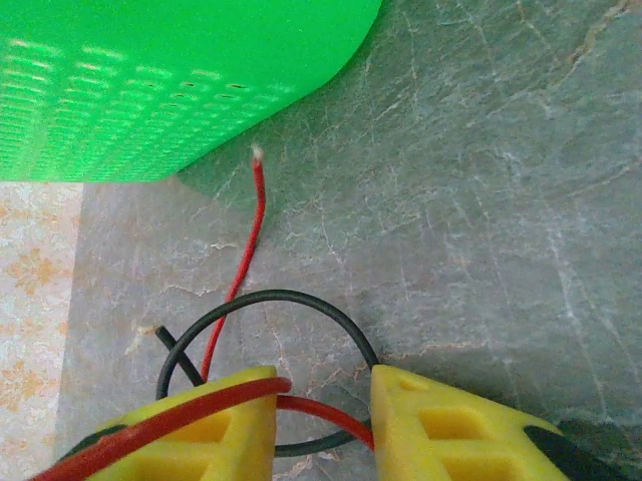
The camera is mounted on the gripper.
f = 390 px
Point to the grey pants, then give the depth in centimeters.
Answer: I can't tell, because I don't see any grey pants.
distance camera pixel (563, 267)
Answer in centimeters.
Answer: The depth is 7.5 centimetres.
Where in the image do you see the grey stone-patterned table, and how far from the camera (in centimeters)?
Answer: (482, 200), 8.9 centimetres
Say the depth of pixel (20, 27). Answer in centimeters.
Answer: That's 7.3 centimetres.
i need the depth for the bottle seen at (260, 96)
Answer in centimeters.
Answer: I can't tell, because I don't see any bottle.
